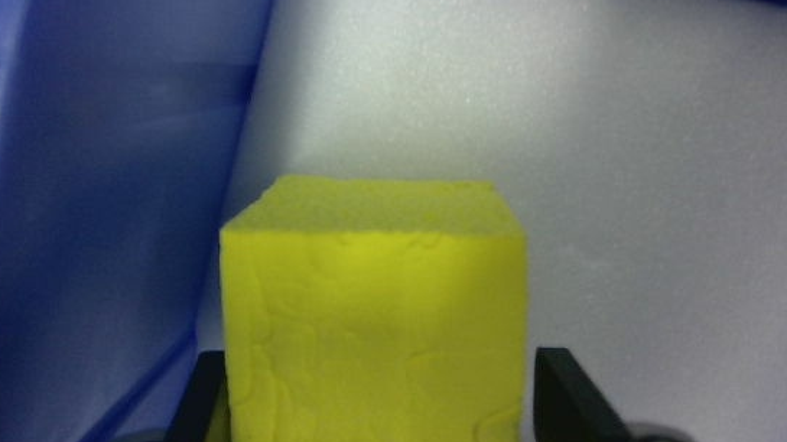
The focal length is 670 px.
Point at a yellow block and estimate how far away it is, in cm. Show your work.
Location: (371, 341)
Edge pixels: (224, 329), (525, 335)
Span in the image = √((525 − 224)² + (335 − 329)²) = 301 px
Actual span ≈ 5.8 cm
Distance = focal length × actual span ÷ span in the image = 670 × 5.8 ÷ 301 = 12.9 cm
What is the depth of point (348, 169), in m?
0.18
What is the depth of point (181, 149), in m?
0.15
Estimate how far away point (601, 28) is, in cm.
17.1
